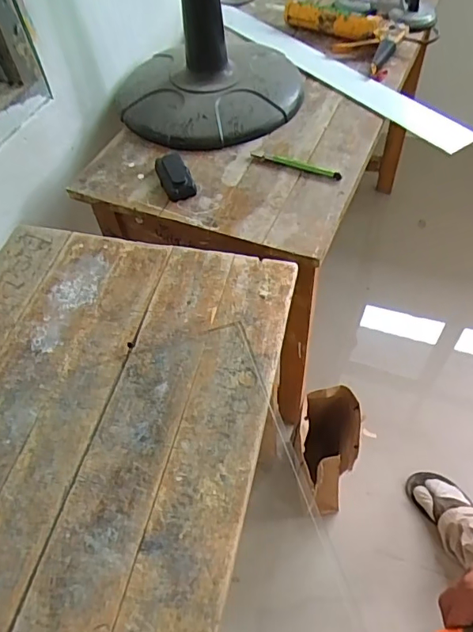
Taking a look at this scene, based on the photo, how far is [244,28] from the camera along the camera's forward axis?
132.5 cm

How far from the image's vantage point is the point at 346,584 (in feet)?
3.601

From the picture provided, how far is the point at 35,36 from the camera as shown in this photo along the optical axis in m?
0.828

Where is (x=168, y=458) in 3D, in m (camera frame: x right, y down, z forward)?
(-0.078, 0.164, 0.556)

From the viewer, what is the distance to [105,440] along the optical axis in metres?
0.574

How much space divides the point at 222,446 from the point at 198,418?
4.6 centimetres

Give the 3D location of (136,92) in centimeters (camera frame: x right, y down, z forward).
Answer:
(-20.7, -46.3, 100.1)

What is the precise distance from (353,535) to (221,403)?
0.764 m

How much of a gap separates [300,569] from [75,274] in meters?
0.845

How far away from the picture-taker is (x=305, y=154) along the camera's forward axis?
0.929 meters

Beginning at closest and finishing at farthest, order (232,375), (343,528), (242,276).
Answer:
1. (232,375)
2. (242,276)
3. (343,528)

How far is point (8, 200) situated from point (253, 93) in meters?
0.532

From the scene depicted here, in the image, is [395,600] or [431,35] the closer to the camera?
[395,600]

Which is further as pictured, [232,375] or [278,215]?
[278,215]

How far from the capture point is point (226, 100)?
96.7 cm

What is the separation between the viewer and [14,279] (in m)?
0.734

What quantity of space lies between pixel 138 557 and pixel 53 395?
0.752ft

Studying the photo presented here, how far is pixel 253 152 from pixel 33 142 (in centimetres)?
41.0

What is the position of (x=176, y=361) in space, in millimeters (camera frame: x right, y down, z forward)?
(-78, 60, 633)

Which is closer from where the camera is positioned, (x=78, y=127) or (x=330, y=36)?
(x=78, y=127)

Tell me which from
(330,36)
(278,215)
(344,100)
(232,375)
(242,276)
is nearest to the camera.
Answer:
(232,375)

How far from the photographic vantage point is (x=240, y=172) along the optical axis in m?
0.900

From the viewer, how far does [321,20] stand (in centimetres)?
128.2
